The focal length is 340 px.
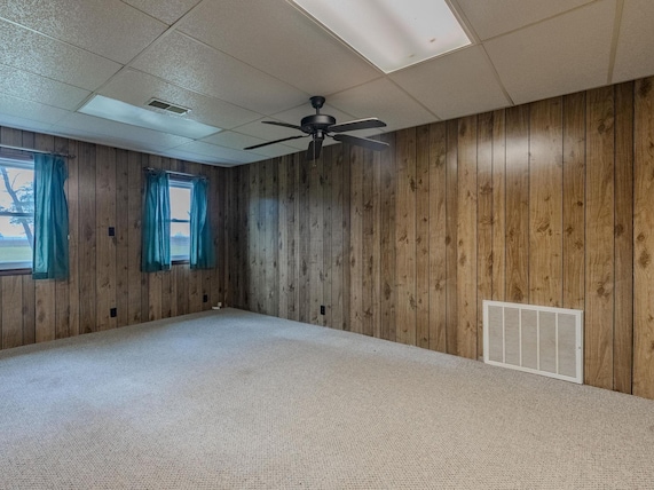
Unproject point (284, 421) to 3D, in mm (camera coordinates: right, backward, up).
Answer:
(-282, -2236, -1168)

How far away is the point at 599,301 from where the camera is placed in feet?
9.38

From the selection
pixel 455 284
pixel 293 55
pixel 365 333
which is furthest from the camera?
pixel 365 333

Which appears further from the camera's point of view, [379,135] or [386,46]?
[379,135]

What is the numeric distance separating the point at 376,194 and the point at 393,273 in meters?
0.97

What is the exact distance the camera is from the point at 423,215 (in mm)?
3793

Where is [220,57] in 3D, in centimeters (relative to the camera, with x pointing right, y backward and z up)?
(-72, -228, 127)

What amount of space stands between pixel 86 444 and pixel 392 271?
3.14 metres

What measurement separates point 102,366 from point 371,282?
9.70 feet

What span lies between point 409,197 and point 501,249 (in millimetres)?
1094

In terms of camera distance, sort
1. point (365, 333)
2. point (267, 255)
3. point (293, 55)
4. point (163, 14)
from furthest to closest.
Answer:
point (267, 255) > point (365, 333) > point (293, 55) > point (163, 14)

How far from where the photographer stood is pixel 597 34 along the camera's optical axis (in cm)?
210

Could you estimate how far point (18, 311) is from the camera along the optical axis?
12.3ft

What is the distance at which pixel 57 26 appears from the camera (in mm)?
1911

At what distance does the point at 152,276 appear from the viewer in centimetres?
498

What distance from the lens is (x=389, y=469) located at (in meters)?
1.79

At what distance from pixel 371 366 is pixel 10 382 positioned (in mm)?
3099

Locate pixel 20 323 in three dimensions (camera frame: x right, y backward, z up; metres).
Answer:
(-3.49, -3.75, -0.89)

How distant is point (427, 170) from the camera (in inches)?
148

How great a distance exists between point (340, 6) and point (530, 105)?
219 centimetres

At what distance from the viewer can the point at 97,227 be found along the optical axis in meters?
4.39

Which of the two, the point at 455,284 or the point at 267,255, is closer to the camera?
the point at 455,284

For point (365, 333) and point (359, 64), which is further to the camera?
point (365, 333)
